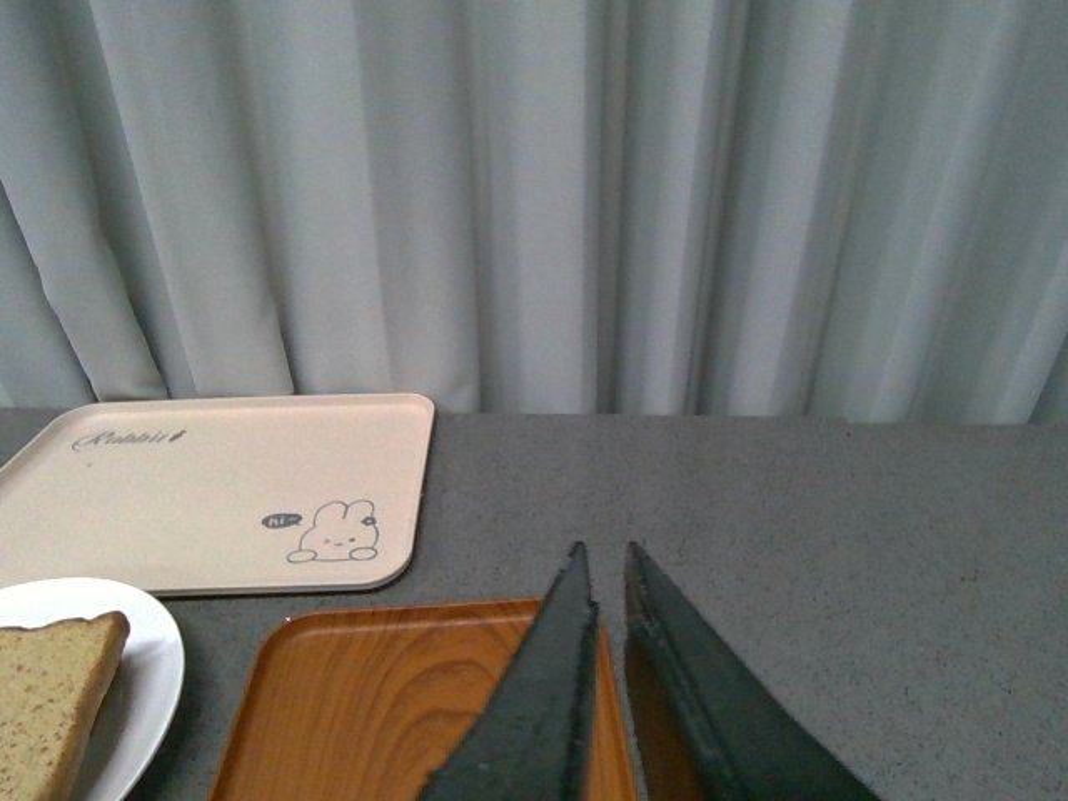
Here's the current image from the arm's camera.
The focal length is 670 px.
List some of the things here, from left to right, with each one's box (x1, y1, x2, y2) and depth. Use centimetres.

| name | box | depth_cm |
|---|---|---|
| white plate | [0, 577, 185, 801] | 37.4 |
| bread slice | [0, 612, 130, 801] | 34.7 |
| gray curtain | [0, 0, 1068, 422] | 62.4 |
| beige rabbit cutting board | [0, 394, 434, 594] | 57.5 |
| brown wooden tray | [210, 599, 637, 801] | 39.8 |

